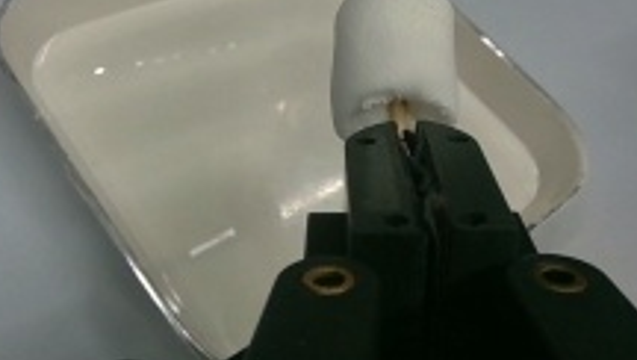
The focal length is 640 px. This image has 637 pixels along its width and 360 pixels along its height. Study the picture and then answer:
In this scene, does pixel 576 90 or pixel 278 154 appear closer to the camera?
pixel 278 154

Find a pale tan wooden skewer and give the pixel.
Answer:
[402,116]

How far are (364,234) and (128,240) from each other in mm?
100

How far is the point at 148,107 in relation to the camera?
20.4cm

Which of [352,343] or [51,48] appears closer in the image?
[352,343]

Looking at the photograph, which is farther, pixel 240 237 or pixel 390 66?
pixel 240 237

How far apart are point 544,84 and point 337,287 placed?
0.692 feet

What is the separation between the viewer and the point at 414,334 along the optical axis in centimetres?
7.9

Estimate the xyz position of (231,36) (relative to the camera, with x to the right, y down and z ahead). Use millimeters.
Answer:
(-31, -51, 230)

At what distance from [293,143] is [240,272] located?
50mm

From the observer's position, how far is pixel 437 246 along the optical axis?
0.08 m

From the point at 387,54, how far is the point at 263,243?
0.324ft

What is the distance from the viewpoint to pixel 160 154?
19.5 centimetres

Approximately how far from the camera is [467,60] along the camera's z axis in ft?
0.78

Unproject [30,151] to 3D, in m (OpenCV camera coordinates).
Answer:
(-0.083, -0.008, 0.188)

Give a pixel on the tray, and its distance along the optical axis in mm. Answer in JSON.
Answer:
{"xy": [89, 1], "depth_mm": 213}

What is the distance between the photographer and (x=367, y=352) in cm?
6.2

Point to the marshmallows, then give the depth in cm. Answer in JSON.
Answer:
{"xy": [393, 57], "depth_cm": 9.8}

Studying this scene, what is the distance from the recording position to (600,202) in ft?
0.74

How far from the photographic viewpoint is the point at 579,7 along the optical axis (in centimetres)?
29.3
